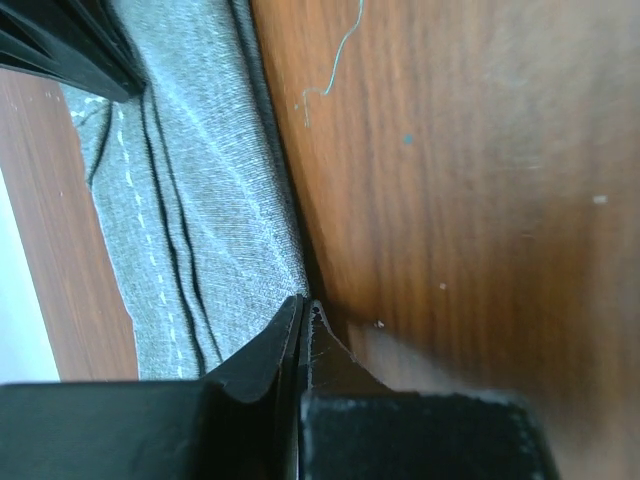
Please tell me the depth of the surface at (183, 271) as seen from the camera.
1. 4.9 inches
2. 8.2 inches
2. 8.2 inches

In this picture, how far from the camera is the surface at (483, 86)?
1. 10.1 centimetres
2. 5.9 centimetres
1. 10.1 centimetres

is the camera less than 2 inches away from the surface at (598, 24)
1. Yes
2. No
2. No

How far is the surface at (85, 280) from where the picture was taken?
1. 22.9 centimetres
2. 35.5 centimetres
2. 35.5 centimetres

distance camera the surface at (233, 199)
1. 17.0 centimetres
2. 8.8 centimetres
1. 17.0 centimetres

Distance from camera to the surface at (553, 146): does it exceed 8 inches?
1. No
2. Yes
1. No

